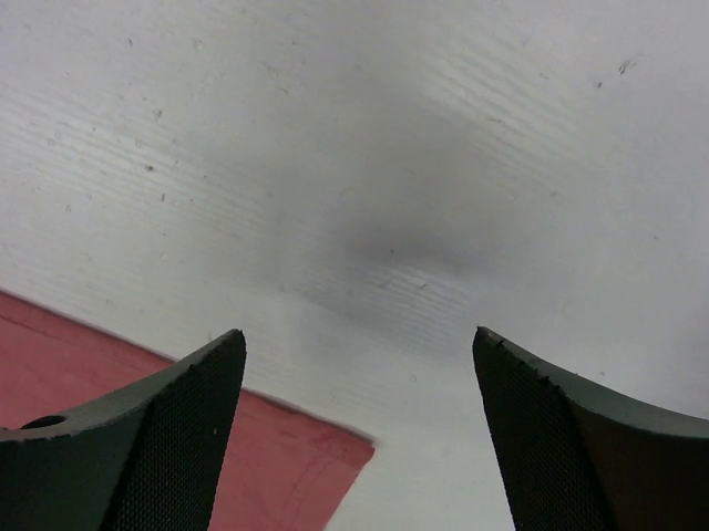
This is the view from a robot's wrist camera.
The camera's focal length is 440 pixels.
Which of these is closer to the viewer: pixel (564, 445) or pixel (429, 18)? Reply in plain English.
In the depth comparison of pixel (564, 445) and pixel (429, 18), the closer one is pixel (564, 445).
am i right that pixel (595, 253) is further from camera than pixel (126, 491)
Yes
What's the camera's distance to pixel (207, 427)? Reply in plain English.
The depth of pixel (207, 427) is 11.1 cm.
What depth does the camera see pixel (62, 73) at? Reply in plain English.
Pixel (62, 73) appears at a camera distance of 14.3 cm.
